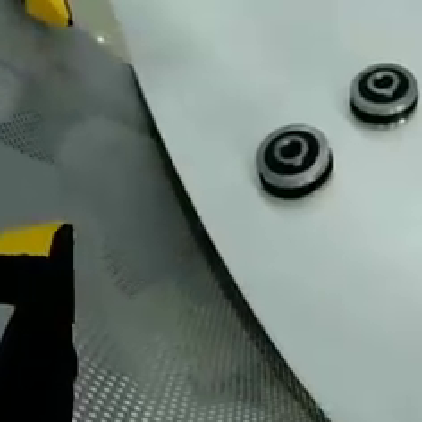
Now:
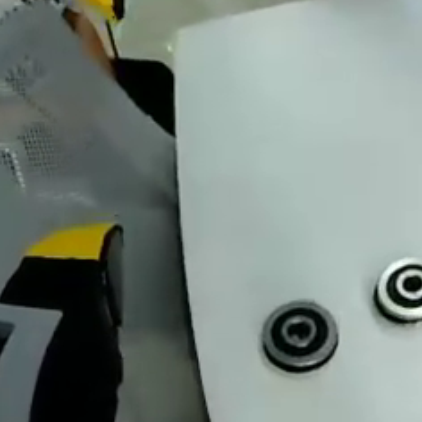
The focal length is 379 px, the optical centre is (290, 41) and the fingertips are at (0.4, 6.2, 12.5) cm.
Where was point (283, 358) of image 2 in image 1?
[281, 182]
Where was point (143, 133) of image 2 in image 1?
[98, 57]
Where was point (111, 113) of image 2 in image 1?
[65, 42]
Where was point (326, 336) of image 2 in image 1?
[318, 149]
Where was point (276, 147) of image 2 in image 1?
[226, 29]
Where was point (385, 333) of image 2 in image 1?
[369, 138]
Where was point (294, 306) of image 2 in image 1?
[280, 132]
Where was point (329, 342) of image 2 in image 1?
[323, 154]
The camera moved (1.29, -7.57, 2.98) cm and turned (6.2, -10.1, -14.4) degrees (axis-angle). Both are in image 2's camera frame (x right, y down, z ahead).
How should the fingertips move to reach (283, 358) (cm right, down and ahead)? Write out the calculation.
Match in image 1: (281, 182)
Lens distortion: too large to triangulate
Estimated depth ≈ 15.1 cm
Right of the camera ≈ -0.4 cm
Down from the camera ≈ 17.1 cm
From the fingertips = (right, down, depth) − fingertips = (-0.4, 17.1, 15.1) − (0.4, 6.2, 12.5) = (-0.8, 10.9, 2.6) cm
Would the fingertips close on that exact spot? no
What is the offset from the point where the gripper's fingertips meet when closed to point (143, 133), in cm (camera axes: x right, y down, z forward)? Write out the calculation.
Match in image 1: (98, 57)
Lens distortion: too large to triangulate
Estimated depth ≈ 34.1 cm
Right of the camera ≈ -14.2 cm
Down from the camera ≈ 8.9 cm
From the fingertips = (right, down, depth) − fingertips = (-14.2, 8.9, 34.1) − (0.4, 6.2, 12.5) = (-14.6, 2.7, 21.6) cm
Would the fingertips close on that exact spot? no
